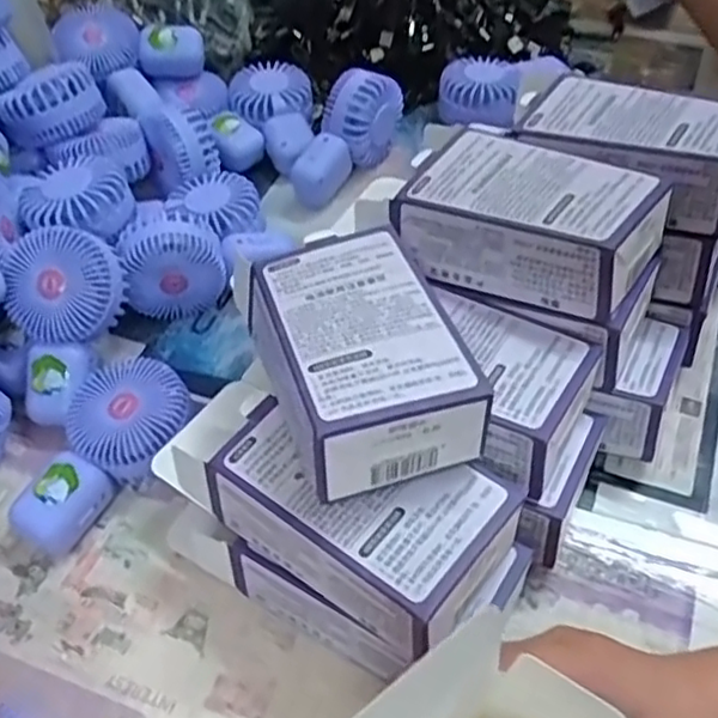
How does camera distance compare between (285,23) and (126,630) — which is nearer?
(126,630)

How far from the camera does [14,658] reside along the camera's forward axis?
1.325 feet

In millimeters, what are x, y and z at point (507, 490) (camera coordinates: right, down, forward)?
(69, 60, 347)

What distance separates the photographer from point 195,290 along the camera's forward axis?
0.53 meters

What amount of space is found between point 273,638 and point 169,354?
0.721 ft

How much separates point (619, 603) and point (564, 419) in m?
0.11

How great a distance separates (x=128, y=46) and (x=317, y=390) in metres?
0.48

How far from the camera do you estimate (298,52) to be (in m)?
0.73

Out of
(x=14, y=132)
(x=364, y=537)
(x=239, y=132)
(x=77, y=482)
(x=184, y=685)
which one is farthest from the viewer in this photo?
(x=239, y=132)

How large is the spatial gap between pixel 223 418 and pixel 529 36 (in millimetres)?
515

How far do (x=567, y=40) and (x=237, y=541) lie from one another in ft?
2.02

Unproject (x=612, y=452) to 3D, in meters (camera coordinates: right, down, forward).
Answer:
(0.150, 0.056, 0.446)

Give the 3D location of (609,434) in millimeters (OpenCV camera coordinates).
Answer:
(145, 44, 436)

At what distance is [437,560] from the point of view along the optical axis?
0.32 m

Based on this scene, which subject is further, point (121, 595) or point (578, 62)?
point (578, 62)

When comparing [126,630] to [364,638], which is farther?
[126,630]

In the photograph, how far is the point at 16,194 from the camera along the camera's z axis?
523 millimetres

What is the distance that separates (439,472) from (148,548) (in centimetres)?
19.2

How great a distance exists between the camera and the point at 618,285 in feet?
1.27

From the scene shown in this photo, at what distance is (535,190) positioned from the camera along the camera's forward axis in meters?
0.41

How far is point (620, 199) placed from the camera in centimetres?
39.4

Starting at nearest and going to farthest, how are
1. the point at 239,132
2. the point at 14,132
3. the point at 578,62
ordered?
the point at 14,132
the point at 239,132
the point at 578,62

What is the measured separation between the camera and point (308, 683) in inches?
15.21
